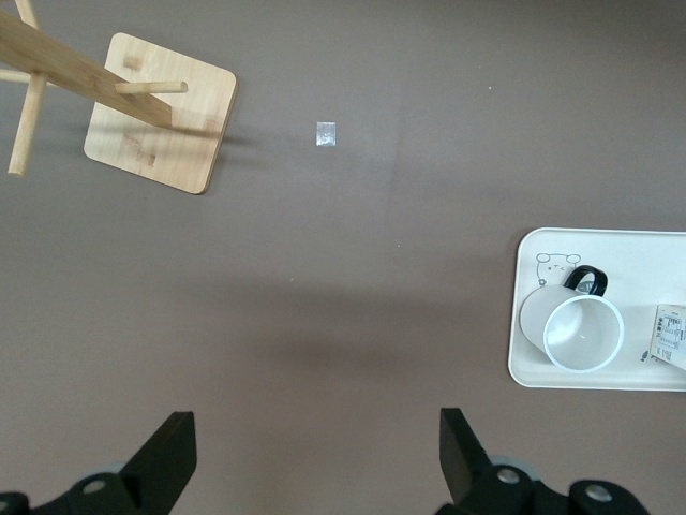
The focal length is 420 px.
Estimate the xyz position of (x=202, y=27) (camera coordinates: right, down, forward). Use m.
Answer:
(-0.180, -0.292, 0.513)

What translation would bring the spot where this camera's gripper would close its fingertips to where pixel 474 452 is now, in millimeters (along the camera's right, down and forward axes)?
(47, -9, -47)

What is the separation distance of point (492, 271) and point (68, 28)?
0.622 meters

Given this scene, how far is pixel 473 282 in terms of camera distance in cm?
55.6

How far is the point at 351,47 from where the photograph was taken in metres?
0.517

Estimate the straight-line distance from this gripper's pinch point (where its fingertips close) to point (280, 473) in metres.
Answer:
0.493

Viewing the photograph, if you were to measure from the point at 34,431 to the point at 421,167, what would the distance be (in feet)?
2.117

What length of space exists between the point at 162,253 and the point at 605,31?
0.633m

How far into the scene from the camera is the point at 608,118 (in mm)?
530

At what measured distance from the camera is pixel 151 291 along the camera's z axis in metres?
0.555

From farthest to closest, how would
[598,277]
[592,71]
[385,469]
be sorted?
[385,469] > [592,71] > [598,277]

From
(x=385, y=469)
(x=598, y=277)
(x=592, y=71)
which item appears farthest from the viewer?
(x=385, y=469)

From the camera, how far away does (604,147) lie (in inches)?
21.04

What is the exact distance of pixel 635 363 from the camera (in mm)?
573

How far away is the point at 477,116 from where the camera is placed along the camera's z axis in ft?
1.735

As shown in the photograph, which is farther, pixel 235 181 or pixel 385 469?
pixel 385 469

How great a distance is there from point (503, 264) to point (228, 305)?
37.1 cm

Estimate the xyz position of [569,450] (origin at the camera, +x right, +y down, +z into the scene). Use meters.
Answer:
(0.318, 0.267, 0.586)

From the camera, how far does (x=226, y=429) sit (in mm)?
579

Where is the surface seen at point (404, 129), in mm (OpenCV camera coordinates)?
(74, -170, 530)

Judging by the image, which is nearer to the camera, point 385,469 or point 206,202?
point 206,202

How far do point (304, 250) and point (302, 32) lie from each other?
0.273 m

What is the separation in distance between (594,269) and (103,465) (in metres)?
0.706

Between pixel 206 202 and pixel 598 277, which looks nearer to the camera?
pixel 598 277

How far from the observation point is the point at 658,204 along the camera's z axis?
0.544m

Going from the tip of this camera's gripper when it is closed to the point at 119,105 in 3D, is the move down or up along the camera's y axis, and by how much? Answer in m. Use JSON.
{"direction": "up", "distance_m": 0.222}

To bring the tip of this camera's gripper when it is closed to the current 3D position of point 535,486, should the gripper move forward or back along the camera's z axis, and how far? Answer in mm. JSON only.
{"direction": "back", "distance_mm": 63}
